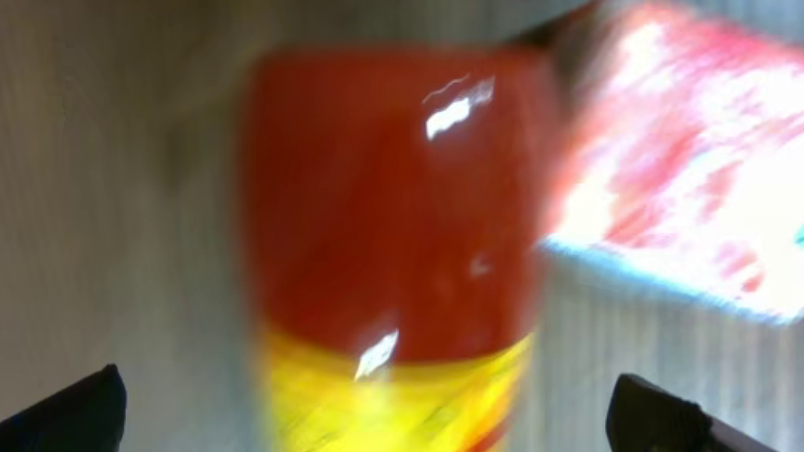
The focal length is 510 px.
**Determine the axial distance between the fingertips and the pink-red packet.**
approximately 1.1 inches

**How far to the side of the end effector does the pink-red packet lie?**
right 2.9 inches

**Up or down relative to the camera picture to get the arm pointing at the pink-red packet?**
up

